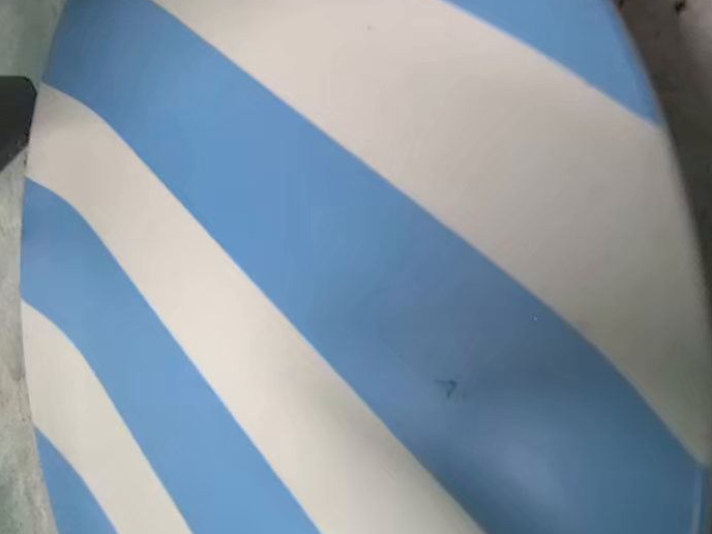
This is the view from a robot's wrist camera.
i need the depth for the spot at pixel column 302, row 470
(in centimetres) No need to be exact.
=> 13 centimetres, roughly.
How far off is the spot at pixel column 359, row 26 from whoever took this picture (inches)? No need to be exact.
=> Its depth is about 4 inches.
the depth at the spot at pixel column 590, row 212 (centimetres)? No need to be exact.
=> Looks like 9 centimetres.
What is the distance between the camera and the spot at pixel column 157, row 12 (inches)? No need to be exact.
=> Estimated at 6 inches.
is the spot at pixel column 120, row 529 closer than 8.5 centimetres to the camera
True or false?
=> false
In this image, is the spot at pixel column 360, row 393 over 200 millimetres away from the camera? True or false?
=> false
